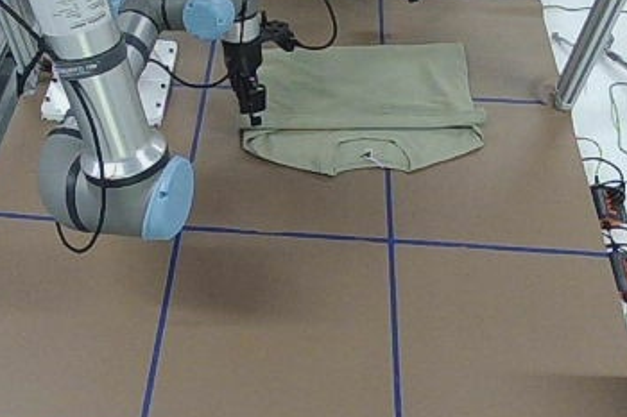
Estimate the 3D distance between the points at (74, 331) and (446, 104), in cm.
89.5
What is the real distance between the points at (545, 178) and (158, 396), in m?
0.87
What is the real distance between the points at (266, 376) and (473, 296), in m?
0.40
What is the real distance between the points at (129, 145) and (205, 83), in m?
0.69
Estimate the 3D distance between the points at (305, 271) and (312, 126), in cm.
36.2
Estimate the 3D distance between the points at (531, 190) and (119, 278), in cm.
81.5
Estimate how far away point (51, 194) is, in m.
0.91
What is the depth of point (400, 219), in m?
1.27
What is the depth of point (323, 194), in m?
1.30
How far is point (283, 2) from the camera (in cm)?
166.1
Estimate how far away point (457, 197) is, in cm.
129.7
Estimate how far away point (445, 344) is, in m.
1.11
